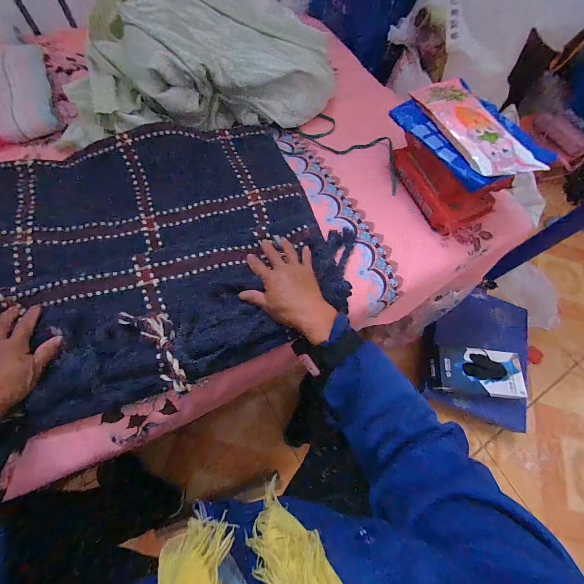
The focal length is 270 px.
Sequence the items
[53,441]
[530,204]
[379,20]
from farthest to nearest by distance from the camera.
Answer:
1. [530,204]
2. [379,20]
3. [53,441]

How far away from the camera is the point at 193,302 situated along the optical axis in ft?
1.331

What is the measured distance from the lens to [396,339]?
85.1 cm

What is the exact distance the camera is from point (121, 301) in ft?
1.302

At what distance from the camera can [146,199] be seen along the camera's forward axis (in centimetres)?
48.1

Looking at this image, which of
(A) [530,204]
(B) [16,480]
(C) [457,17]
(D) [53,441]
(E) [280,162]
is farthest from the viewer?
(A) [530,204]

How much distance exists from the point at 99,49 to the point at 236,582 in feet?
2.554

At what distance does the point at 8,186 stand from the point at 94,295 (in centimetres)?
28.9

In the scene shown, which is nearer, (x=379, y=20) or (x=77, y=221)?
(x=77, y=221)

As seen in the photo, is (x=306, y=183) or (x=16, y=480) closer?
(x=16, y=480)

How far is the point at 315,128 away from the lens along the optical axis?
61.7cm

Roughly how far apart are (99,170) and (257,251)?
1.069 ft

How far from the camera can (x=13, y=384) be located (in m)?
0.328

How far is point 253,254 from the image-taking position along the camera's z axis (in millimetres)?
446

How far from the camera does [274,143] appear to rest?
0.577m

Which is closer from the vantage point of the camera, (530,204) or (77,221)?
(77,221)

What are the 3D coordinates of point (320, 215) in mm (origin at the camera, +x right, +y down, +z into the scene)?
(53, -143, 511)

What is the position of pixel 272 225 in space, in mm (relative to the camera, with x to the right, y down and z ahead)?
(-34, -115, 475)

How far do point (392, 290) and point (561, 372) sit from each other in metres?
0.947

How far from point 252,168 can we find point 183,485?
791mm

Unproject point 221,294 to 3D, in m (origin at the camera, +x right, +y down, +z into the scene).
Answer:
(-0.107, 0.003, 0.413)

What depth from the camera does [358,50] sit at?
83.9cm

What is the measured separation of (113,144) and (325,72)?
0.449 metres
